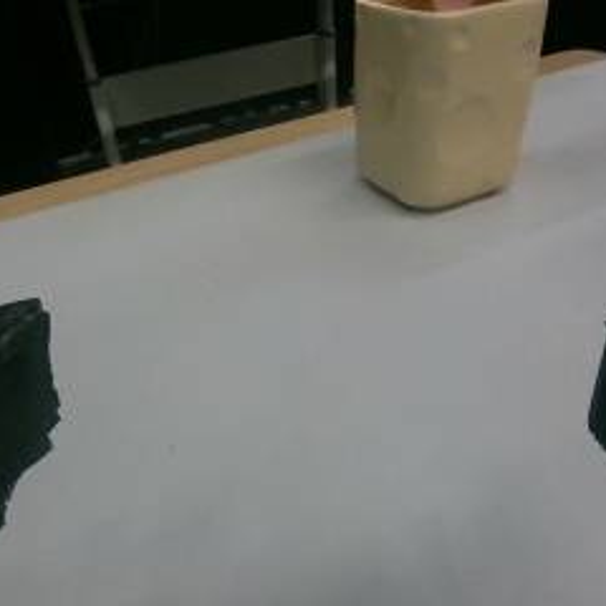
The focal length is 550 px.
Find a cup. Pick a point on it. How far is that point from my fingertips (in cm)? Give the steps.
Where the fingertips would meet: pixel (317, 339), depth ≈ 11.4 cm
Cup: pixel (445, 61), depth ≈ 27.5 cm
Forward = object depth − fingertip depth = 27.5 − 11.4 = 16.1 cm
Right of the fingertips ≈ 7.9 cm
Down from the fingertips ≈ -12.9 cm
Total distance = √(forward² + right² + down²) = √(16.1² + 7.9² + (-12.9)²) = 22.1 cm
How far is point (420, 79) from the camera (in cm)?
28.3
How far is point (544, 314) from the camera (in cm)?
25.1
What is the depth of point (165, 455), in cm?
20.7
